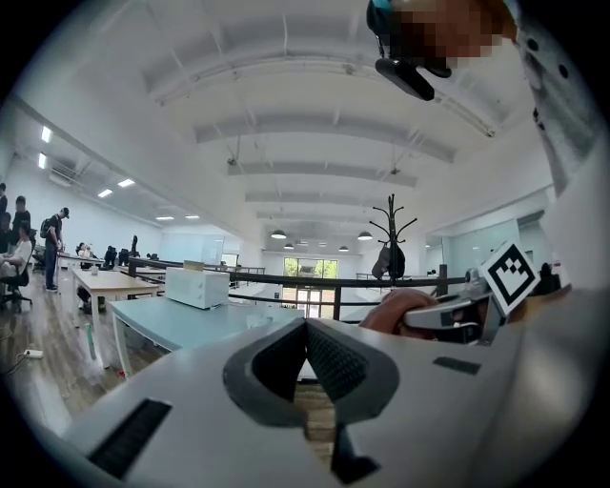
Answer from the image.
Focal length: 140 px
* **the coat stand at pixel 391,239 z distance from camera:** 1.1 metres
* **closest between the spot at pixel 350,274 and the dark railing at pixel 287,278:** The dark railing at pixel 287,278
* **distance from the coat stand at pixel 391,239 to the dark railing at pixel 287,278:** 1.0 metres
